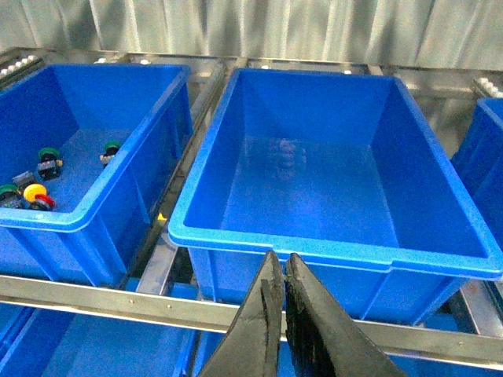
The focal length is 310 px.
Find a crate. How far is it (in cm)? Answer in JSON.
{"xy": [327, 168], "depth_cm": 70.3}
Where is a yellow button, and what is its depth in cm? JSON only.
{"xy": [28, 194], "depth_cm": 56.6}
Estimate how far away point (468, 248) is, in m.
0.35
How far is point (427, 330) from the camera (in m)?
0.38
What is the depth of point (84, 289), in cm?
43.2
